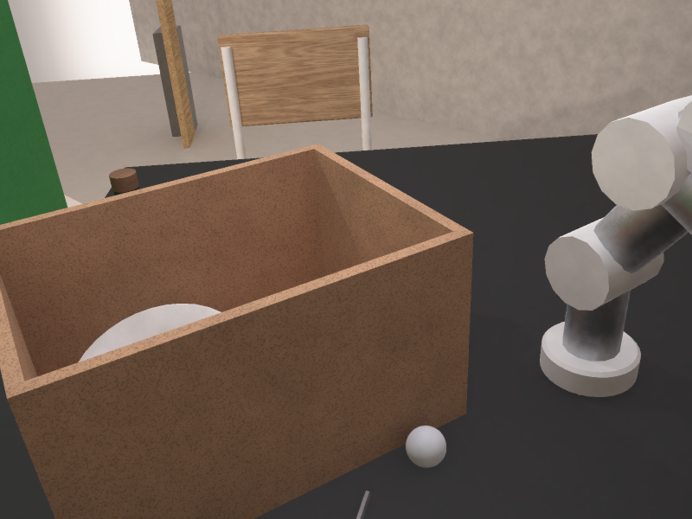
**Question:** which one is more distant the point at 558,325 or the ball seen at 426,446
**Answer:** the point at 558,325

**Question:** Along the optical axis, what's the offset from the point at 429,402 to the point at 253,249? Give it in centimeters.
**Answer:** 16.0 cm

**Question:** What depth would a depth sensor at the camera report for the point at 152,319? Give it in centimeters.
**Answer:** 70.4 cm

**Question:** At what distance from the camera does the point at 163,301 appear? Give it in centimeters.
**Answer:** 81.3 cm

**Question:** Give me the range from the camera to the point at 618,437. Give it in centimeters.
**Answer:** 68.6 cm

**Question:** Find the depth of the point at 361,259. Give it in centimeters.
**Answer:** 81.1 cm

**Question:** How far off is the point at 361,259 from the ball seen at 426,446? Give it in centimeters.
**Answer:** 25.1 cm

